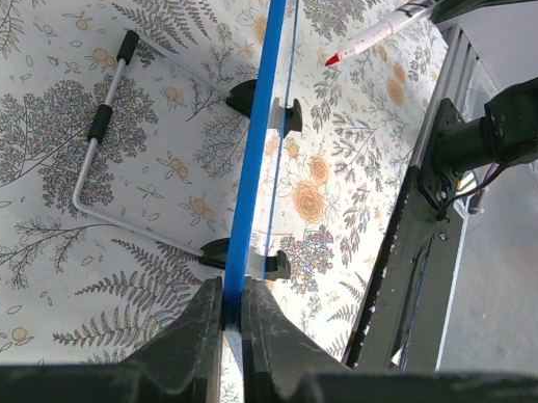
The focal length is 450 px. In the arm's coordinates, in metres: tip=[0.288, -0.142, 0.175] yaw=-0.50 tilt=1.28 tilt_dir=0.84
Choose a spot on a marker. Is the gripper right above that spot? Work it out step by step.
Marker: pixel (418, 8)
Spot straight below the gripper: (81, 333)
Gap right in the picture ≈ 0.083 m
Gap up in the picture ≈ 0.143 m
Picture right, in the arm's axes = (cos(yaw), sin(yaw)) = (cos(-0.50), sin(-0.50)) = (0.878, -0.479)
Picture up, in the arm's axes = (-sin(yaw), cos(yaw)) = (0.479, 0.878)
Move = gap right * picture right + gap up * picture up = 0.083 * (0.878, -0.479) + 0.143 * (0.479, 0.878) = (0.141, 0.086) m
Target = tip + move = (0.288, -0.142) + (0.141, 0.086) = (0.429, -0.056) m
Length of the move = sqrt(0.141^2 + 0.086^2) = 0.165 m
Lined up (within 0.02 m)? 0.165 >= 0.02, so no
